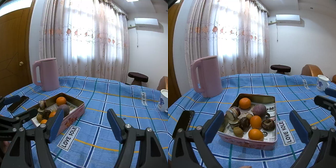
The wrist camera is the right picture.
From where this photo was taken, how far away is the small greenish-brown fruit at (238, 132), in centimetres? Digits only. 17.8
How far back from the lens is the purple round fruit at (259, 110), in centimetres? Digits only. 23.4
What depth would a depth sensor at the camera report for the pink jug at (207, 80), in centimetres? Digits only. 35.7
Tell me how far into the scene the orange at (245, 103) sits, measured from the camera. Use centimetres. Digits only. 28.9
In this picture, how far from the camera is the spot at (214, 89), in centimetres? Digits only. 39.2
